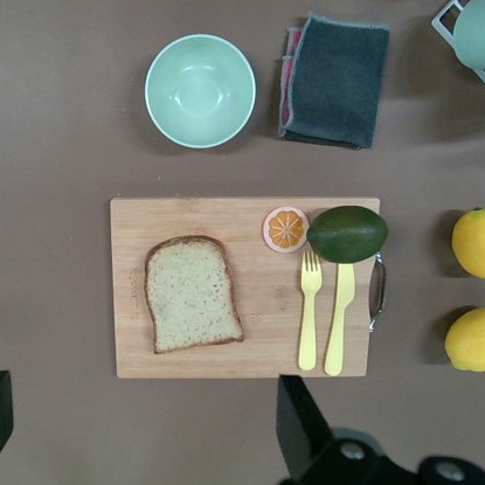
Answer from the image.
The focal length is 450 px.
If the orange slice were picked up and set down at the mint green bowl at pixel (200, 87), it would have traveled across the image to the left.
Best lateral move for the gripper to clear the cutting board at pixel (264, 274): left.
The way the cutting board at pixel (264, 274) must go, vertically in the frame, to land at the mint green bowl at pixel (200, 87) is up.
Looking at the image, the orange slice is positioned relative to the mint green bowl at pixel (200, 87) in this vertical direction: down.
